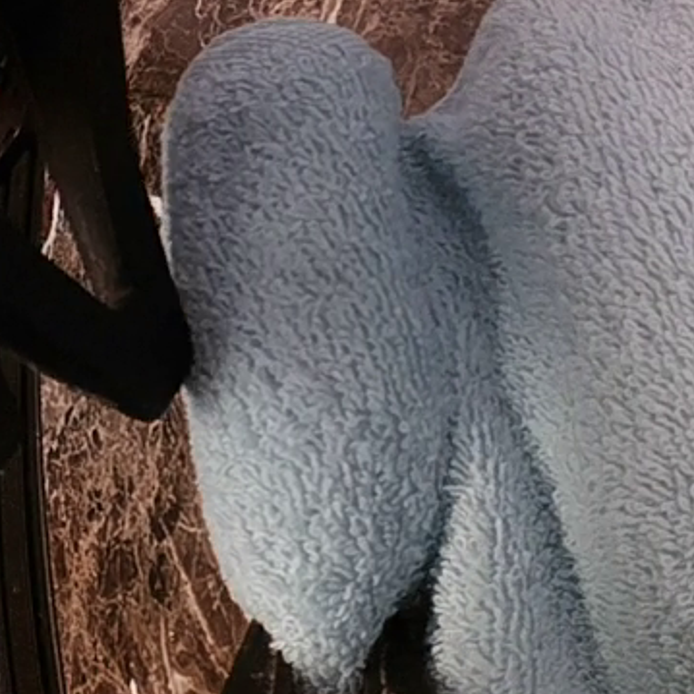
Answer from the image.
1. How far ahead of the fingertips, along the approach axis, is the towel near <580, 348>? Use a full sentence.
The forward distance from the fingertips along the tool axis to the towel near <580, 348> is 13 millimeters.
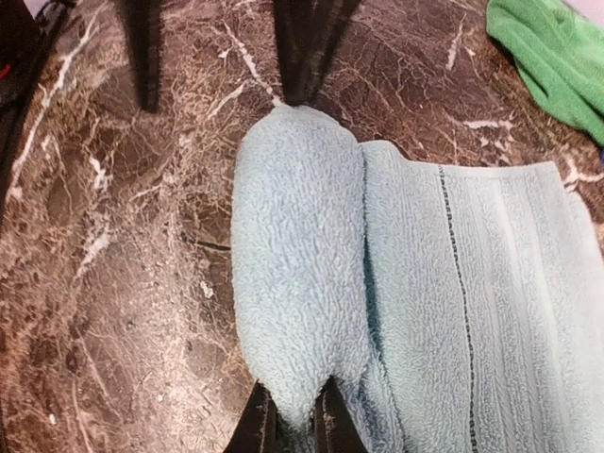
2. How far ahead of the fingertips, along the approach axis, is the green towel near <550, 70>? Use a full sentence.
The forward distance from the fingertips along the tool axis to the green towel near <550, 70> is 128 millimeters.
